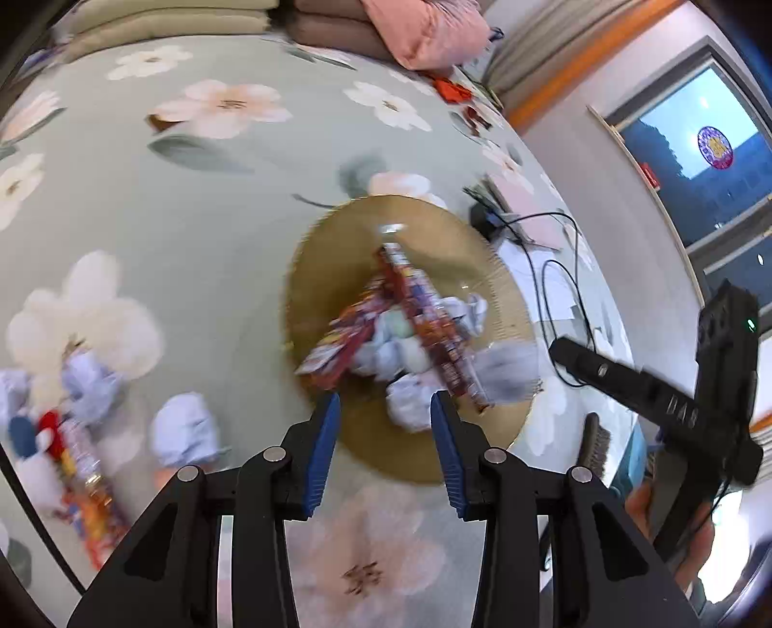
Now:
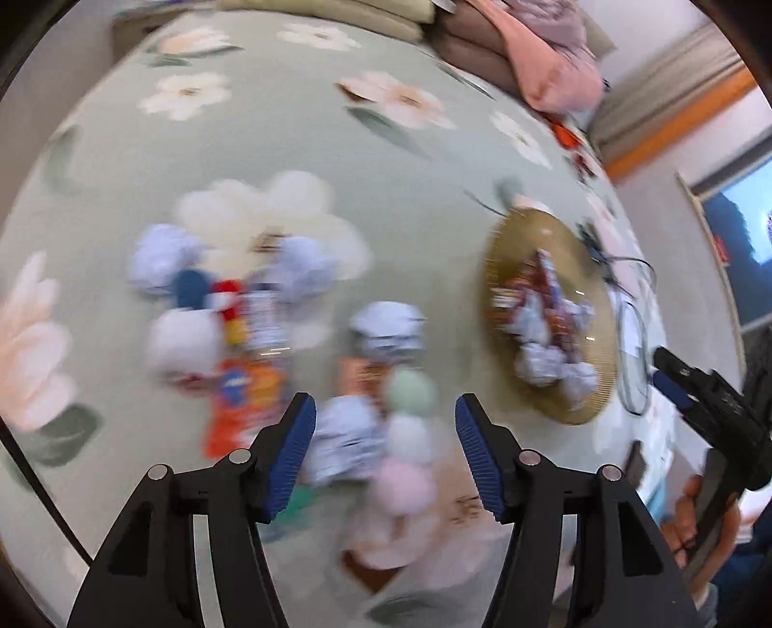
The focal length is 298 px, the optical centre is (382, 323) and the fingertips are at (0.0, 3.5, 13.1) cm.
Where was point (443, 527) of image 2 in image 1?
[340, 600]
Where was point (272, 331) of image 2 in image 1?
[84, 460]
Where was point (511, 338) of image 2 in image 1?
[371, 381]
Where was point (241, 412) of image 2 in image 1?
[89, 543]
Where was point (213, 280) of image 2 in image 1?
[37, 418]
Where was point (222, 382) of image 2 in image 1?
[71, 516]
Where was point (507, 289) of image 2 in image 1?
[336, 324]
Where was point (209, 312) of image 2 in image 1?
[41, 453]
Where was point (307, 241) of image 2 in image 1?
[78, 360]
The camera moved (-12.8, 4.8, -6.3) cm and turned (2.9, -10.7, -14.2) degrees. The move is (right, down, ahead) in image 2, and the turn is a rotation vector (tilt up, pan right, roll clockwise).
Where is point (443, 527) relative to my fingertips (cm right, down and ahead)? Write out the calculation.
Match in image 1: (340, 600)
Lens distortion: too large to triangulate
Depth ≈ 24.0 cm
Right of the camera ≈ 6.0 cm
Down from the camera ≈ 20.2 cm
Offset = (right, down, depth) − fingertips = (6.0, 20.2, 24.0) − (0.0, 3.5, 13.1) = (6.0, 16.7, 10.9) cm
If I closed now, would that point be between the fingertips? no
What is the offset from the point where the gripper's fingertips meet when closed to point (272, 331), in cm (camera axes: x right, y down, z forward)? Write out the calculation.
Match in image 1: (84, 460)
Lens distortion: too large to triangulate
Depth ≈ 21.5 cm
Right of the camera ≈ -8.4 cm
Down from the camera ≈ 0.6 cm
Offset = (right, down, depth) − fingertips = (-8.4, 0.6, 21.5) − (0.0, 3.5, 13.1) = (-8.4, -2.9, 8.4) cm
If I closed now, would that point be between the fingertips? no
